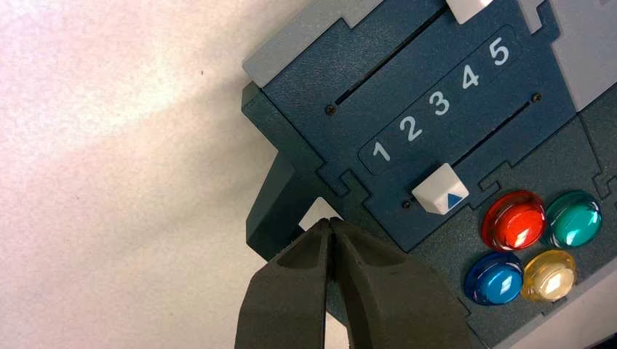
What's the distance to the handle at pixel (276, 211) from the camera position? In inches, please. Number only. 5.1
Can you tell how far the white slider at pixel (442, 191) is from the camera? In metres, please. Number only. 0.130
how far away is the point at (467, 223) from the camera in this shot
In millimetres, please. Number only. 150
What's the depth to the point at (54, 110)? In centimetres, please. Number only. 17.2
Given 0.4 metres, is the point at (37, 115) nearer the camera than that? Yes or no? yes
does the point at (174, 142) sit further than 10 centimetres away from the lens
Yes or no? yes
